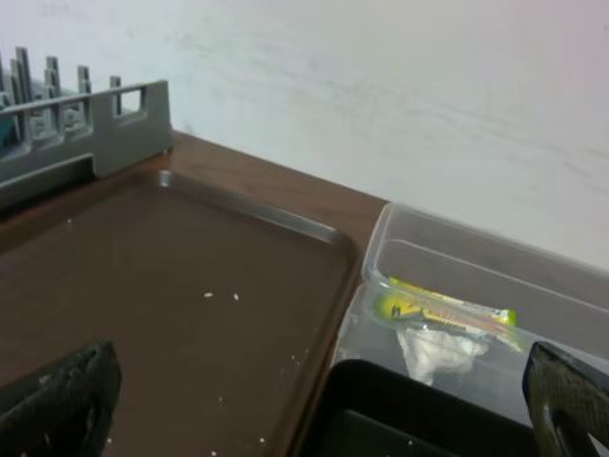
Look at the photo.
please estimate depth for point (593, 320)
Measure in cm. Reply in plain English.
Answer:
Point (593, 320) sits about 34cm away.
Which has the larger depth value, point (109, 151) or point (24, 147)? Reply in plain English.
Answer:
It's point (109, 151).
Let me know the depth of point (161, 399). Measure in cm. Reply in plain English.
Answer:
About 27cm from the camera.
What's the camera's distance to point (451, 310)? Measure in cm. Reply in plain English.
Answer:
Depth: 29cm.
